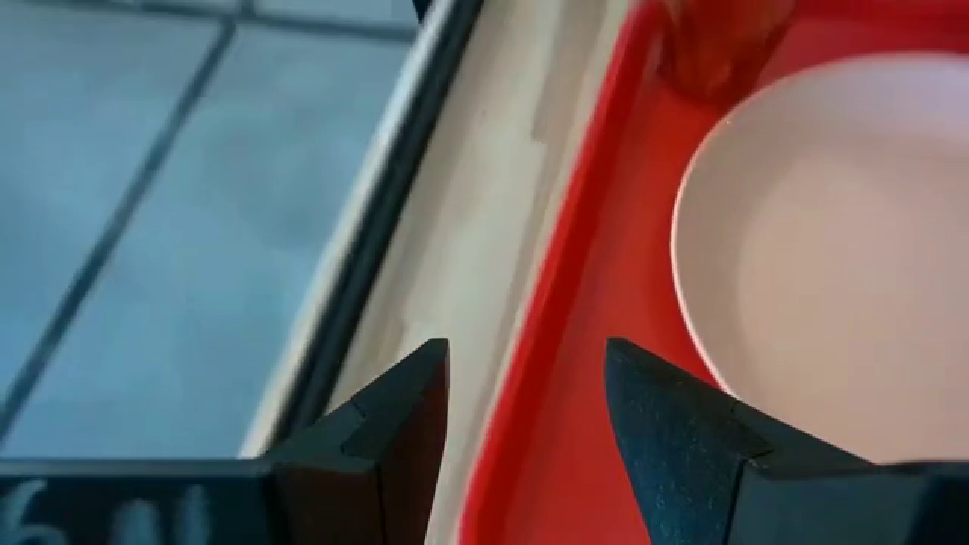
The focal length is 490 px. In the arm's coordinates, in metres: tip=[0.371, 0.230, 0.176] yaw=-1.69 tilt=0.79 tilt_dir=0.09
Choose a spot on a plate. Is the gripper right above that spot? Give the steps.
Plate: at (819, 249)
Spot straight below the gripper: (574, 439)
Gap right in the image ≈ 0.146 m
Gap up in the image ≈ 0.099 m
Image right, in the arm's axes = (cos(yaw), sin(yaw)) = (cos(-1.69), sin(-1.69)) = (-0.119, -0.993)
Image up, in the arm's axes = (-sin(yaw), cos(yaw)) = (0.993, -0.119)
Move = gap right · image right + gap up · image up = 0.146 · (-0.119, -0.993) + 0.099 · (0.993, -0.119) = (0.081, -0.157) m
Target = tip + move = (0.371, 0.230) + (0.081, -0.157) = (0.452, 0.073) m
Distance to move = √(0.081² + (-0.157)²) = 0.177 m
Lined up (within 0.02 m)? 0.177 ≥ 0.02, so no
